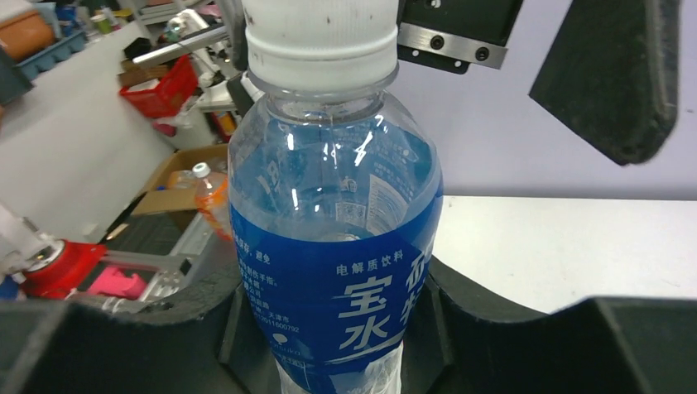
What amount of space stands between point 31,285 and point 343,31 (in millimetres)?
1067

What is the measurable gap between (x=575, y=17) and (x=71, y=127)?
2.554m

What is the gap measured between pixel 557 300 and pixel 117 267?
97.0 centimetres

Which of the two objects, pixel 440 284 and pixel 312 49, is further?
pixel 440 284

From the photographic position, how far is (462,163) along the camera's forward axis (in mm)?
771

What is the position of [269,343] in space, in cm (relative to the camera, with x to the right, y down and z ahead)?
(-2.2, 4.1, 10.0)

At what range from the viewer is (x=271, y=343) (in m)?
0.098

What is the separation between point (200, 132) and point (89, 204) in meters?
0.829

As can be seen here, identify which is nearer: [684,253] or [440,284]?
[440,284]

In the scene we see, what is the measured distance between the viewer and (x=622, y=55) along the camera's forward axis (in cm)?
9.6

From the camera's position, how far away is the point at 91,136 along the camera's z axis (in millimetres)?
2135

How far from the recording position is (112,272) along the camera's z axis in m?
0.868

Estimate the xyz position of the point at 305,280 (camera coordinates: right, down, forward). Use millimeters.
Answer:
(-9, 18, 78)

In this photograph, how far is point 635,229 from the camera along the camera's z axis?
66.1cm

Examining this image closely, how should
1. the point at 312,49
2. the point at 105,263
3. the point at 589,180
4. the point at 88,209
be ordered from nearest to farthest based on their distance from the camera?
the point at 312,49, the point at 589,180, the point at 105,263, the point at 88,209

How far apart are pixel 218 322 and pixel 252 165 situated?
33 millimetres

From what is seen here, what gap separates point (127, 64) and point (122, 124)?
390 millimetres

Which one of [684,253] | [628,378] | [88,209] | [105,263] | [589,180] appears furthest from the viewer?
[88,209]

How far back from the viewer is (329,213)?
75 millimetres

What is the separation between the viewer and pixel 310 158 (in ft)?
0.250

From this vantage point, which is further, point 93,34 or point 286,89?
point 93,34

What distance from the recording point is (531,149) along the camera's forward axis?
0.702 m

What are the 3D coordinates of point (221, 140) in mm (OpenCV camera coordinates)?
(-971, -434, 2741)
